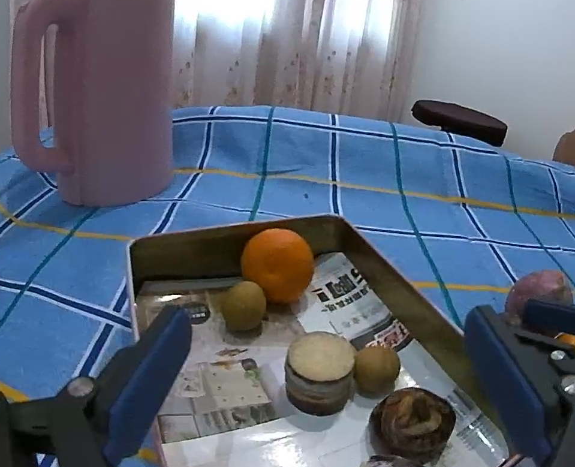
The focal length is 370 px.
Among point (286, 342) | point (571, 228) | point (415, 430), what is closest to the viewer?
point (415, 430)

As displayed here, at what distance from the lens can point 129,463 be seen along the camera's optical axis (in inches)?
5.36

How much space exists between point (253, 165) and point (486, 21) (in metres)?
2.447

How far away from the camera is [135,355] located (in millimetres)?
88

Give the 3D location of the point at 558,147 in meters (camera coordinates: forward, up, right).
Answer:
(1.691, 0.494, 1.595)

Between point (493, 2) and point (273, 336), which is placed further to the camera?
point (493, 2)

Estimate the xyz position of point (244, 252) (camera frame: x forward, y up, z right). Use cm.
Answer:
(23.2, -1.2, -2.7)

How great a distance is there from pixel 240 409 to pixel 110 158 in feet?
0.837

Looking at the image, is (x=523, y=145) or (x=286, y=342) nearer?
(x=286, y=342)

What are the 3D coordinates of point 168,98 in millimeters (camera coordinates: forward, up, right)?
(345, 136, -125)

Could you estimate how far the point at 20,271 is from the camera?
22.6 centimetres

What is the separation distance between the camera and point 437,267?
0.292m

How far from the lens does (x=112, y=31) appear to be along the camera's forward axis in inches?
10.11

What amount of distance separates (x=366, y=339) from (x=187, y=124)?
351 mm

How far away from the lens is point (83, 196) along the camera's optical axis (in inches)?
12.52

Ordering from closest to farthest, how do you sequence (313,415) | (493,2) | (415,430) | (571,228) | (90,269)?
(415,430) → (313,415) → (90,269) → (571,228) → (493,2)

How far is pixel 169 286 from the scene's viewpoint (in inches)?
9.28

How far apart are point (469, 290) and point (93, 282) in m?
0.287

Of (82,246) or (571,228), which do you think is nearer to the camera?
(82,246)

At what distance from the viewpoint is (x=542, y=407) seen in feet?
0.195

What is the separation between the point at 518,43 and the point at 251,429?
8.746ft

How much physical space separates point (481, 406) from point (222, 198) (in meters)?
0.292

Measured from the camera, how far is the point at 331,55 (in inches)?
64.08
